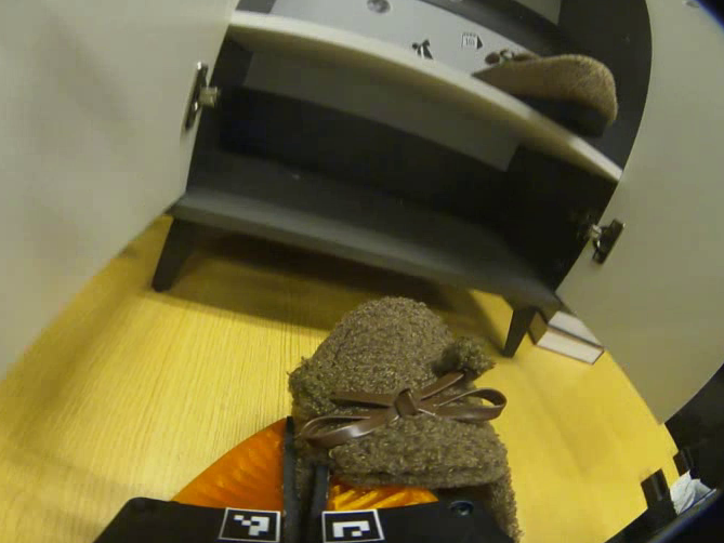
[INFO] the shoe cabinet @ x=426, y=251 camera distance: 36.1 centimetres
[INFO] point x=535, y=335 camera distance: 49.2 centimetres
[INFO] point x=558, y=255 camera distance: 43.0 centimetres
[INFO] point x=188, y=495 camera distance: 7.1 centimetres
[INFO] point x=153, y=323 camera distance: 27.5 centimetres
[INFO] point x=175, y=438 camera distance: 19.3 centimetres
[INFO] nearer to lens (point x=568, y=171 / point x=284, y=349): point x=284, y=349
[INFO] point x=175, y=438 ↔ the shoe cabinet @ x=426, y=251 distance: 30.4 centimetres
